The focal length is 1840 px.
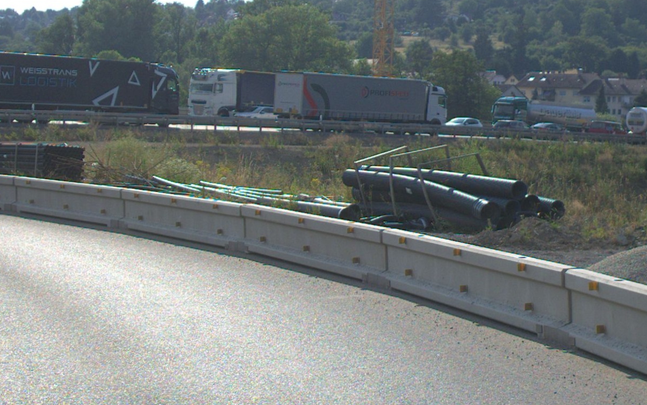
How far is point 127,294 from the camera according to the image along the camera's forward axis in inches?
632

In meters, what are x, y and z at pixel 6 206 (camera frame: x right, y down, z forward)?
(-4.78, 0.06, 27.94)

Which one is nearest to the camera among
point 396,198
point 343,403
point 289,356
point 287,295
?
point 343,403

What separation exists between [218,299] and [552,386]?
5.45 meters

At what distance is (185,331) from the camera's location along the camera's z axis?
44.0ft

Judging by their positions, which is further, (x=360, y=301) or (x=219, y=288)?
(x=219, y=288)

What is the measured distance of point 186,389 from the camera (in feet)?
35.0

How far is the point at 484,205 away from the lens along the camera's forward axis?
32.3 m

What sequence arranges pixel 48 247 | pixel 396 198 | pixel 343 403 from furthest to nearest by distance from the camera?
pixel 396 198
pixel 48 247
pixel 343 403

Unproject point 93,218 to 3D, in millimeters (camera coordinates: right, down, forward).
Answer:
(-3088, 209, 24803)

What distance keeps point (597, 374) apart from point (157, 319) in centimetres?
430

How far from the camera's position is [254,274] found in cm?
1756

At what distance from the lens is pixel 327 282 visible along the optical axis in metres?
16.8

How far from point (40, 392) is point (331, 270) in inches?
287

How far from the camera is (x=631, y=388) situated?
34.6ft

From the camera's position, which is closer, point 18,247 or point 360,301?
point 360,301

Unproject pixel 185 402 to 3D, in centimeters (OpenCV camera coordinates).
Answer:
(-76, 109, 1016)

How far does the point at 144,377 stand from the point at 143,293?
188 inches

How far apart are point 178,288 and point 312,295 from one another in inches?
53.3

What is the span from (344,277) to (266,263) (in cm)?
174

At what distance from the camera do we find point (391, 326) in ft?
44.5

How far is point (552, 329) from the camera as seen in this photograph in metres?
12.6

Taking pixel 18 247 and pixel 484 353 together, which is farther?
pixel 18 247
